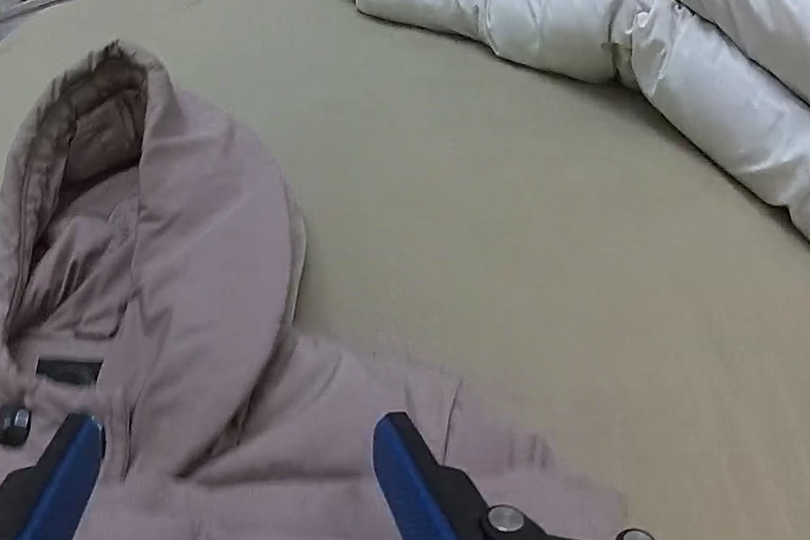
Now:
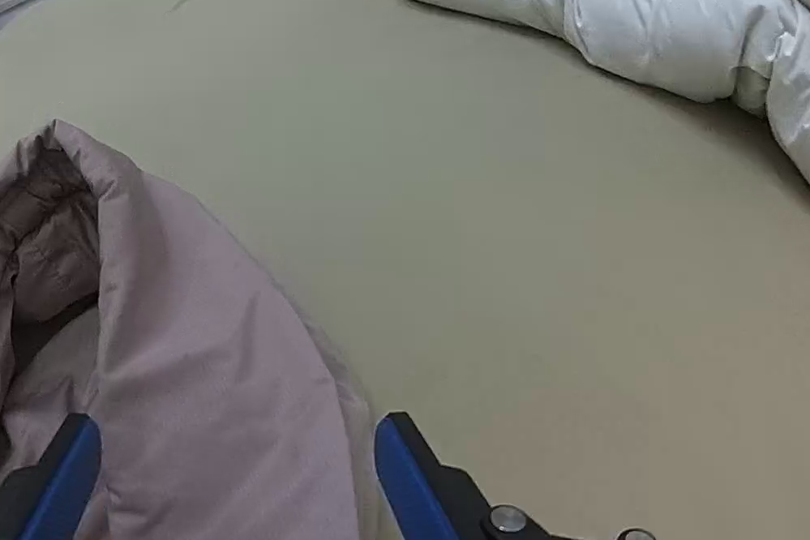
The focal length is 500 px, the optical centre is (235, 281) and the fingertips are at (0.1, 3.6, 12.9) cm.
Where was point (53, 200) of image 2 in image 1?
[106, 92]
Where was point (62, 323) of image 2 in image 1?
[94, 184]
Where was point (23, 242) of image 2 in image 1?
[81, 115]
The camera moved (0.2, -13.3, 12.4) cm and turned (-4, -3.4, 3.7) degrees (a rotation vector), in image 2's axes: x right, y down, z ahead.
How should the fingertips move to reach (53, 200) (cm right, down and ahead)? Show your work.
In image 1: (106, 92)
Lens distortion: too large to triangulate
Estimated depth ≈ 24.8 cm
Right of the camera ≈ -9.6 cm
Down from the camera ≈ -4.2 cm
From the fingertips = (right, down, depth) − fingertips = (-9.6, -4.2, 24.8) − (0.1, 3.6, 12.9) = (-9.7, -7.8, 11.9) cm
Between the fingers? no
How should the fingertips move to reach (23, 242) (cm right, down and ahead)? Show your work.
In image 1: (81, 115)
Lens distortion: too large to triangulate
Estimated depth ≈ 25.1 cm
Right of the camera ≈ -11.4 cm
Down from the camera ≈ -2.1 cm
From the fingertips = (right, down, depth) − fingertips = (-11.4, -2.1, 25.1) − (0.1, 3.6, 12.9) = (-11.5, -5.7, 12.2) cm
Between the fingers? no
